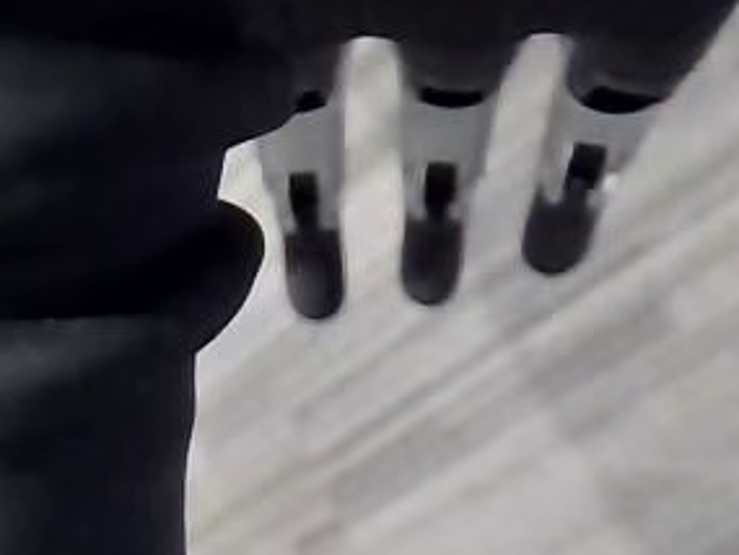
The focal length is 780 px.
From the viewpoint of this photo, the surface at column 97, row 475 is 63mm away.
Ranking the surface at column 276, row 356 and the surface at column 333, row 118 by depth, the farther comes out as the surface at column 276, row 356.
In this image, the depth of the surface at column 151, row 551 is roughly 70mm.
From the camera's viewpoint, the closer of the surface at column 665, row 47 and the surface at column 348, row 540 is the surface at column 665, row 47.
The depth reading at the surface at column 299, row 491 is 700mm.
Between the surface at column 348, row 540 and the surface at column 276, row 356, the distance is 188mm.
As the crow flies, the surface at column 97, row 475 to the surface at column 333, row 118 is 82mm.
